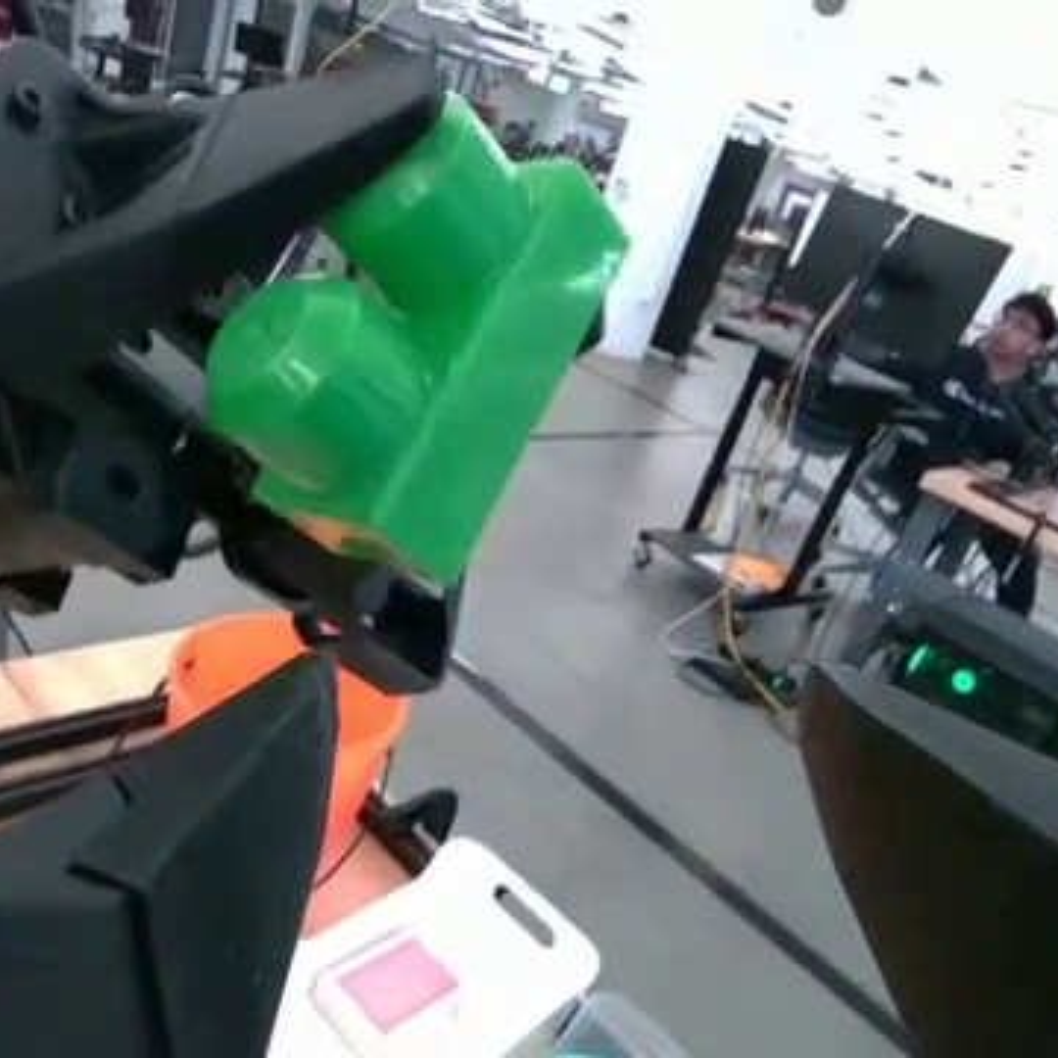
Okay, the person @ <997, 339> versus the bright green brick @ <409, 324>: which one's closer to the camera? bright green brick
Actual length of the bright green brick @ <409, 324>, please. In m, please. 0.06
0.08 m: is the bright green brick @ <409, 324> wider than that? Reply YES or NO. NO.
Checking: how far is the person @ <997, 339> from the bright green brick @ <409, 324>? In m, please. 3.69
